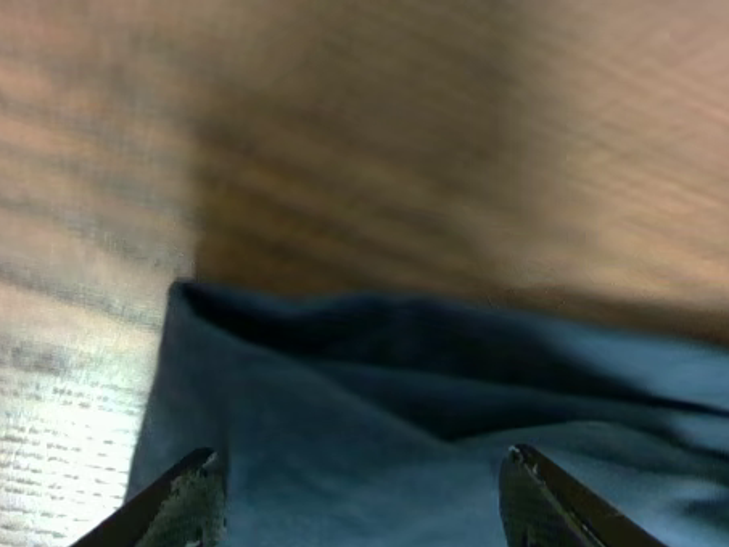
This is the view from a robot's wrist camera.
Distance from the end of the fingers to the navy cloth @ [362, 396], please. Use metres. Reply in plain English. -> Around 0.049m to the navy cloth.
